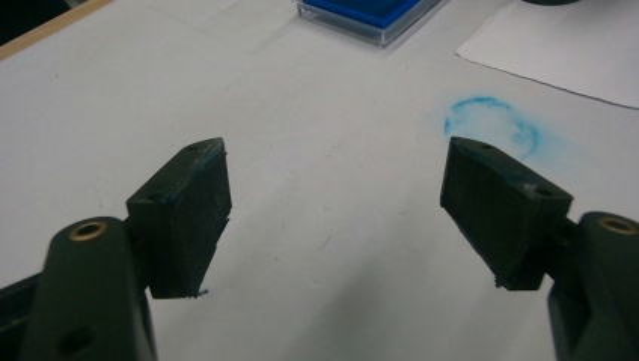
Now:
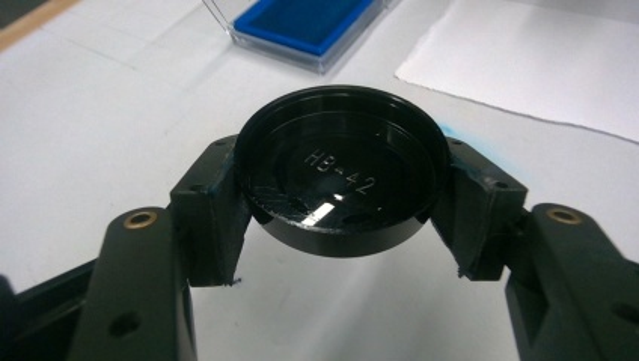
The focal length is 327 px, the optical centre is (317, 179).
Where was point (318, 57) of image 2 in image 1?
[382, 30]
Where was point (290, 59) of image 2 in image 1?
[352, 32]
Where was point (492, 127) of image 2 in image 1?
[556, 107]
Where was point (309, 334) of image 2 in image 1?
[347, 275]
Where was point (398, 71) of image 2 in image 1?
[460, 49]
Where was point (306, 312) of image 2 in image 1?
[346, 255]
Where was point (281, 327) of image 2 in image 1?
[320, 265]
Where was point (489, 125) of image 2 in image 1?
[553, 105]
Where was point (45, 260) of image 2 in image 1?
[111, 185]
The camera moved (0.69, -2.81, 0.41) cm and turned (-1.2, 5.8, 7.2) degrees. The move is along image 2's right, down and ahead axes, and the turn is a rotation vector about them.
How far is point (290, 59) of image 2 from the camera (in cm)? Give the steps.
Match in image 1: (352, 32)
Lens distortion: small
Without the rotation = (352, 32) rotated by (1.2, -5.8, -7.2) degrees = (300, 23)
Disparity in y = 23 - 59 = -36 px
Pixels from centre = 23 - 179 = -156 px
Depth = (focal length * move down - pixels from centre * move ahead) / disparity = (327 * (-2.81) - (-156) * 0.41) / (-36) = (-918.87 - (-63.96)) / (-36) = -854.91 / (-36) = 23.7 cm
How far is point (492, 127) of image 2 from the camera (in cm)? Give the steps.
Match in image 1: (556, 107)
Lens distortion: small
Without the rotation = (556, 107) rotated by (1.2, -5.8, -7.2) degrees = (499, 79)
Disparity in y = 79 - 127 = -48 px
Pixels from centre = 79 - 179 = -100 px
Depth = (focal length * move down - pixels from centre * move ahead) / disparity = (327 * (-2.81) - (-100) * 0.41) / (-48) = (-918.87 - (-41)) / (-48) = -877.87 / (-48) = 18.3 cm
